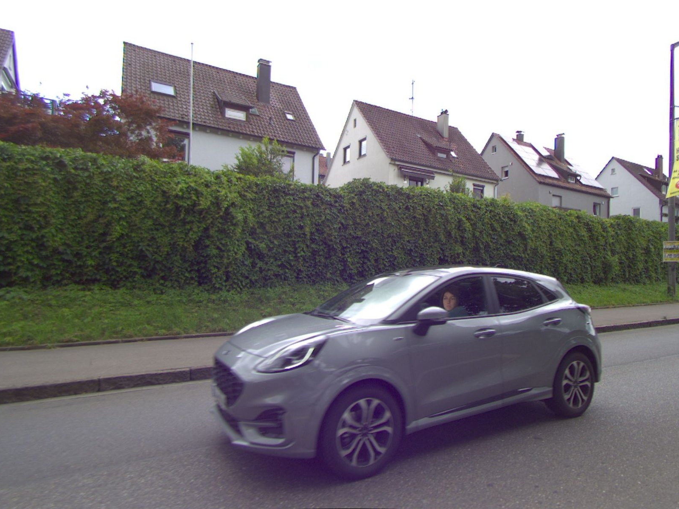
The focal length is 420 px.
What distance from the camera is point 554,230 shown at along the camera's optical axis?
55.8 feet

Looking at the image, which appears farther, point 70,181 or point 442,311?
point 70,181

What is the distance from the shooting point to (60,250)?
30.1 feet

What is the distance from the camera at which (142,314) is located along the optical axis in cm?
842

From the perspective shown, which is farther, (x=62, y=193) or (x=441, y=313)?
(x=62, y=193)

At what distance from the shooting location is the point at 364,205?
1272 cm

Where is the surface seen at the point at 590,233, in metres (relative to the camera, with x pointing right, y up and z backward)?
(11.11, 0.91, -18.16)

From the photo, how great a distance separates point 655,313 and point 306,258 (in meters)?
10.6

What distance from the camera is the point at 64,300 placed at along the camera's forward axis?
8512 mm

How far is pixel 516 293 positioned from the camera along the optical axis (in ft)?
14.1

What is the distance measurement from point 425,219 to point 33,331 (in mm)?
10623

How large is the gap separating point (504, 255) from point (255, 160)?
38.8 ft

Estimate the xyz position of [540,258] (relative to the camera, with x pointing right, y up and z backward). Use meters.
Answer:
(7.93, -0.14, -16.27)

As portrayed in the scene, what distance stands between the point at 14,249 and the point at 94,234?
143cm

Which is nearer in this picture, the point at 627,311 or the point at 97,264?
the point at 97,264

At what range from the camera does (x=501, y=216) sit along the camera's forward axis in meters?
15.4

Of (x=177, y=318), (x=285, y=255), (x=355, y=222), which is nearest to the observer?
(x=177, y=318)

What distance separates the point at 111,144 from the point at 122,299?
5641 millimetres

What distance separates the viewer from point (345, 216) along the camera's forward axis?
12.4 m

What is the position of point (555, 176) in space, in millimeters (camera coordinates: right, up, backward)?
(18740, 6506, -35768)

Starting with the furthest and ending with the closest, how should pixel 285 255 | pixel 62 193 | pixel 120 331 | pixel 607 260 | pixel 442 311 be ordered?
pixel 607 260, pixel 285 255, pixel 62 193, pixel 120 331, pixel 442 311

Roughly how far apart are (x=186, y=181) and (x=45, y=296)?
3620 mm

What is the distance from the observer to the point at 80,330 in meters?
7.61
